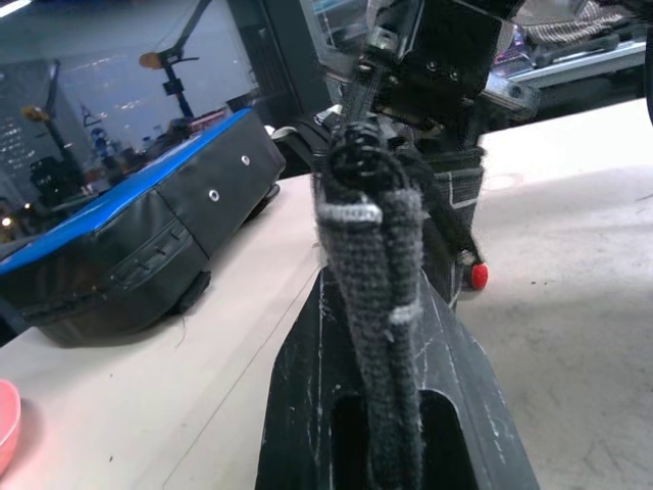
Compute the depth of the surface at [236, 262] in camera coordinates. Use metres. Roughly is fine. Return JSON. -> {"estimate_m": 0.51}
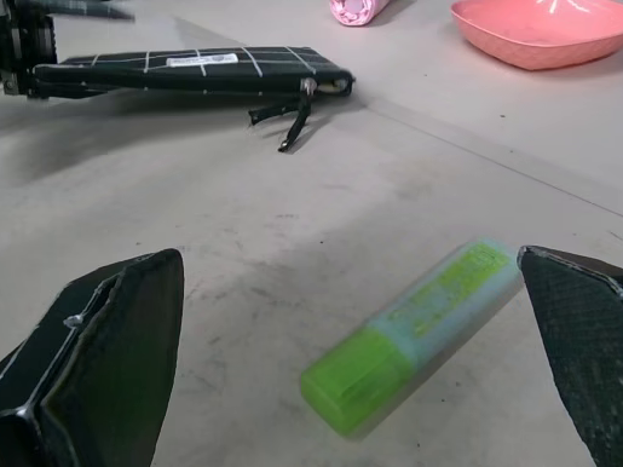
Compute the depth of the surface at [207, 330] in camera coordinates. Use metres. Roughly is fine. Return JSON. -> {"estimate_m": 0.20}
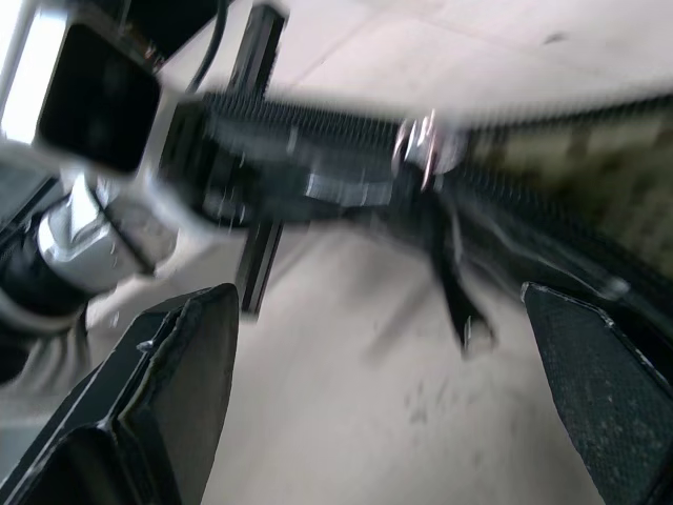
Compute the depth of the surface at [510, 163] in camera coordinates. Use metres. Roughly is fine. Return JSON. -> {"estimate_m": 0.08}
